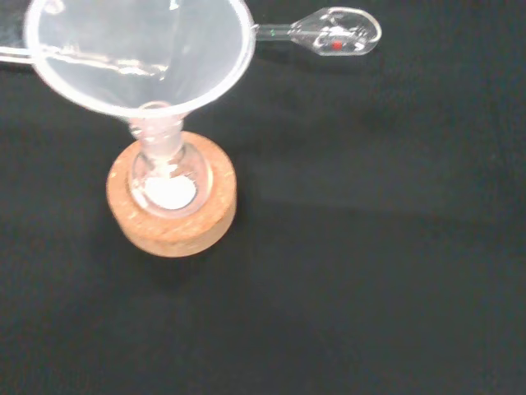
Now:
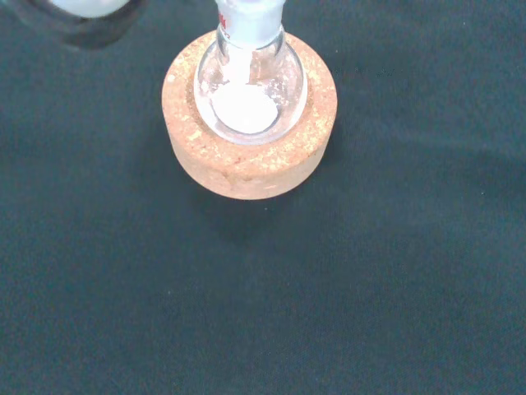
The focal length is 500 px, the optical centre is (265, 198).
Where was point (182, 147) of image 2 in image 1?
[124, 224]
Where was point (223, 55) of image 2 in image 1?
[146, 161]
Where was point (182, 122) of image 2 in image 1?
[123, 206]
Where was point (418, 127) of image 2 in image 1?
[301, 193]
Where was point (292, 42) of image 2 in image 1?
[201, 141]
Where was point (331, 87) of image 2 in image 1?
[230, 172]
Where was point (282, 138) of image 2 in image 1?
[196, 212]
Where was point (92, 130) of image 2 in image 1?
[56, 216]
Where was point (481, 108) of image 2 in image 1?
[346, 175]
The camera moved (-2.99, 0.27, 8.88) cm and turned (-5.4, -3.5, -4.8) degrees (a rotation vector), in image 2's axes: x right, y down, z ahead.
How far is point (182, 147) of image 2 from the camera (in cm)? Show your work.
Match in image 1: (124, 224)
Lens distortion: small
Corrected for the turn = (124, 224) rotated by (5.4, 3.5, 4.8) degrees = (157, 166)
Parallax in x = 157 - 182 = -25 px
Pixels from centre = 157 - 265 = -108 px
Depth = (focal length * move right - pixels from centre * move ahead) / parallax = (500 * (-2.99) - (-108) * 8.88) / (-25) = (-1495 - (-959.04)) / (-25) = -535.96 / (-25) = 21.4 cm
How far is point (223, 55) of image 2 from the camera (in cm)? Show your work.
Match in image 1: (146, 161)
Lens distortion: small
Corrected for the turn = (146, 161) rotated by (5.4, 3.5, 4.8) degrees = (182, 105)
Parallax in y = 105 - 55 = 50 px
Pixels from centre = 105 - 198 = -93 px
Depth = (focal length * move down - pixels from centre * move ahead) / parallax = (500 * 0.27 - (-93) * 8.88) / 50 = (135 - (-825.84)) / 50 = 960.84 / 50 = 19.2 cm
